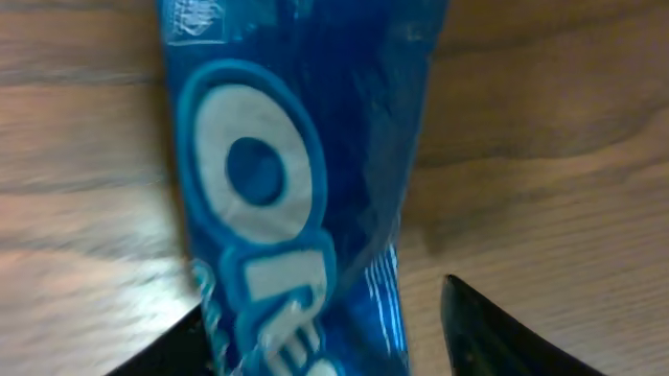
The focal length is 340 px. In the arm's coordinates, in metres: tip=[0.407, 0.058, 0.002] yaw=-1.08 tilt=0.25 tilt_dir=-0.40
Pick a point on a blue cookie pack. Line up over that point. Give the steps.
Blue cookie pack: pixel (298, 137)
Going straight down, the gripper lands at: (330, 311)
Gap right in the image ~ -0.009 m
Gap up in the image ~ 0.051 m
Image right, in the arm's axes = (cos(yaw), sin(yaw)) = (cos(-1.08), sin(-1.08)) = (0.471, -0.882)
Image up, in the arm's axes = (-sin(yaw), cos(yaw)) = (0.882, 0.471)
Move = gap right * image right + gap up * image up = -0.009 * (0.471, -0.882) + 0.051 * (0.882, 0.471) = (0.041, 0.032) m
New position = tip + move = (0.407, 0.058) + (0.041, 0.032) = (0.448, 0.090) m
Distance to move = sqrt(0.041**2 + 0.032**2) = 0.052 m
Already lined up (within 0.02 m)? 0.052 >= 0.02, so no
